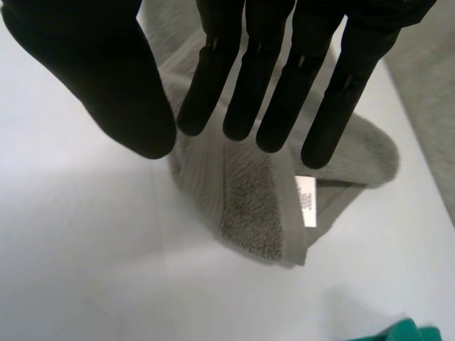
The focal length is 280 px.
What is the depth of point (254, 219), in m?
0.274
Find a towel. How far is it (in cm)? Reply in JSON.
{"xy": [244, 212], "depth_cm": 27.3}
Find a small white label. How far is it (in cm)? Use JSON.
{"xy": [306, 182], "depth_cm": 32.7}
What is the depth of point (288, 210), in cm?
29.4
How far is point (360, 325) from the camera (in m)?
0.287
